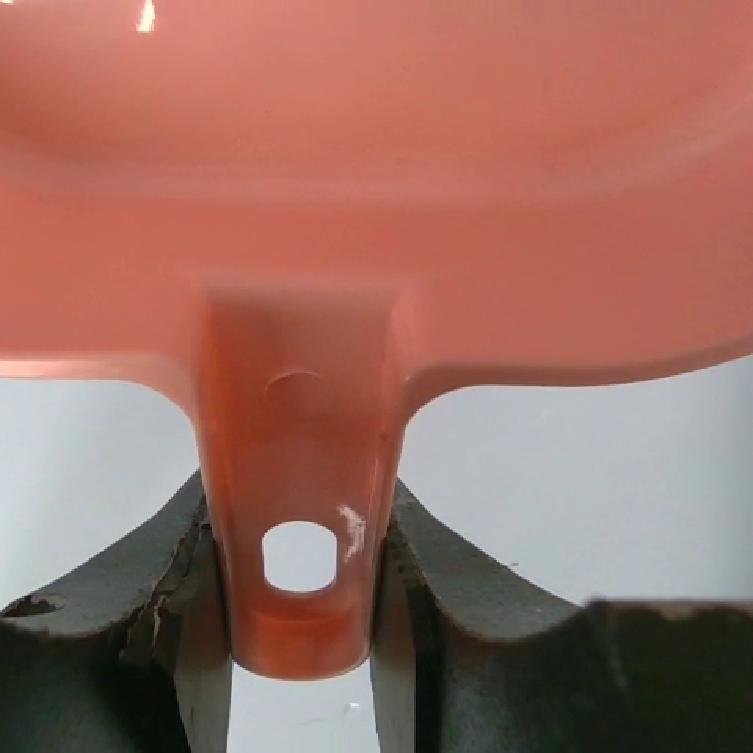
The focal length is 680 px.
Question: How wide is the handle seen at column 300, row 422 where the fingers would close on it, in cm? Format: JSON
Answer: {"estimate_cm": 2.7}

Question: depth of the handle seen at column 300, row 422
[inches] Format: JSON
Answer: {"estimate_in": 3.8}

